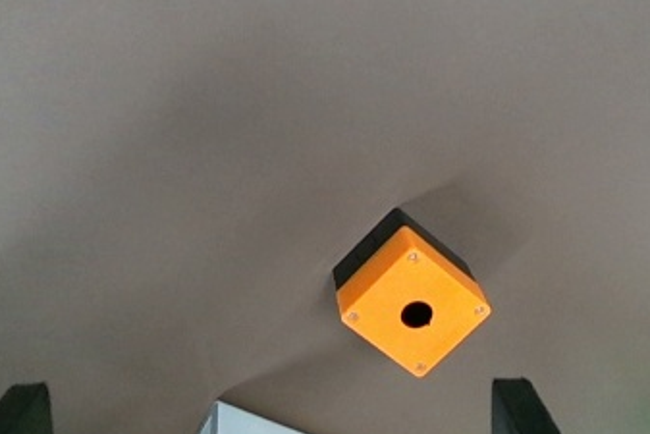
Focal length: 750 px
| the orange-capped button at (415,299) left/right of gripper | right |
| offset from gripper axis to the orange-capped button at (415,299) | 77 millimetres right, 96 millimetres down |
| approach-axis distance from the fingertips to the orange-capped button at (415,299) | 322 millimetres |
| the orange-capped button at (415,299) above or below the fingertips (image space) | above |
